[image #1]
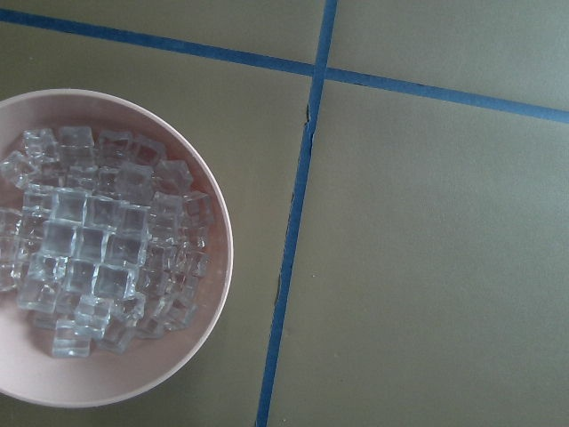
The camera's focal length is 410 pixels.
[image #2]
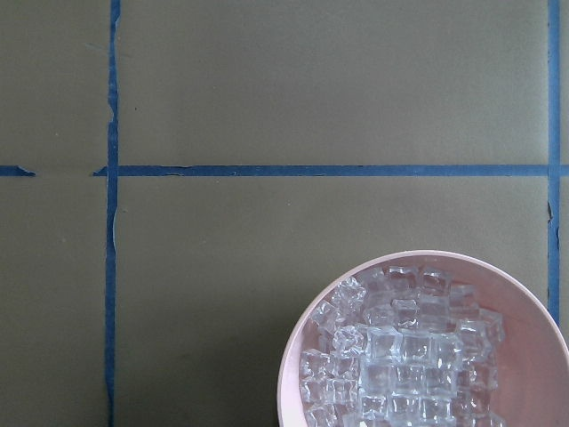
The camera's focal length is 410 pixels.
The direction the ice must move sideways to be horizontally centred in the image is left.
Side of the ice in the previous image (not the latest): left.
